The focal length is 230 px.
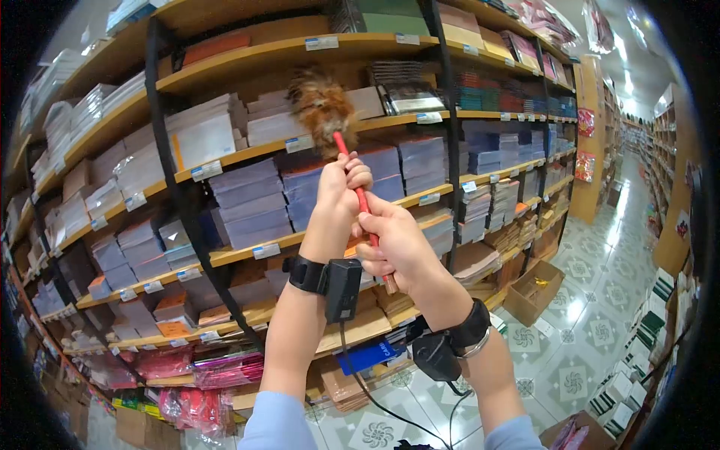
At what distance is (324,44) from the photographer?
47.1cm

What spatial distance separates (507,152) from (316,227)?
1089 millimetres

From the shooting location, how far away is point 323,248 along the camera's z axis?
0.26m

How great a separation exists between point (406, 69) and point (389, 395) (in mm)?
1740

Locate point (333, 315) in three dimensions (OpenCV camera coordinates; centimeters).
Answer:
(-2.2, 9.8, 23.3)

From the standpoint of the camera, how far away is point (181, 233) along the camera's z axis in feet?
1.78

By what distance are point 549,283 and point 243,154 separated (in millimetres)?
2392

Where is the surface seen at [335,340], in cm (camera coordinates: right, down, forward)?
(-8.8, 53.9, 96.7)

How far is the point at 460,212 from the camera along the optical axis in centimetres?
86.4

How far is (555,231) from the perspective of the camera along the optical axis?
187.2 centimetres

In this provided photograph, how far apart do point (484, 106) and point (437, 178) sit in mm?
451

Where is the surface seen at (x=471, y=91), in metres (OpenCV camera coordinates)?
(0.481, -0.543, 0.750)

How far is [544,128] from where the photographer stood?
0.97 m

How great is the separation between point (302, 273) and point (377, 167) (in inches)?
31.69

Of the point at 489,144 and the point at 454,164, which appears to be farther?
the point at 489,144

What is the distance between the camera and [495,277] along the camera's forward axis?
162.7 centimetres

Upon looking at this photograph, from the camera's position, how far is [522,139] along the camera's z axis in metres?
0.92

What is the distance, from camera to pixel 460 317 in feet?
0.66

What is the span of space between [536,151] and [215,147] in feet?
5.21
